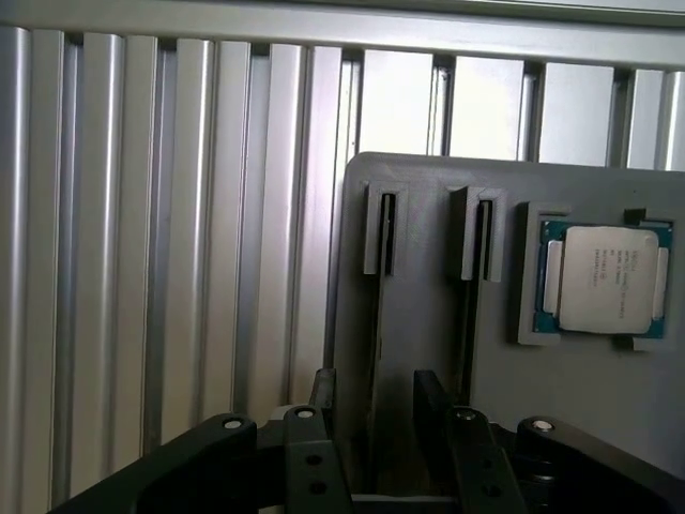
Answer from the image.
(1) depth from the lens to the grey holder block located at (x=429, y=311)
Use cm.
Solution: about 18.0 centimetres
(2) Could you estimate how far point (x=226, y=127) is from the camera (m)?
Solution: about 0.184 metres
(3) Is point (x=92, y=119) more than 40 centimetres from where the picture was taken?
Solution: no
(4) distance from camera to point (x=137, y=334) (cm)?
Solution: about 18.6 centimetres
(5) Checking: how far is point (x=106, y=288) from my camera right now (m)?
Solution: about 0.186 metres
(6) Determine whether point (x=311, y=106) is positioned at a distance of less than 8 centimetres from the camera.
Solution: no
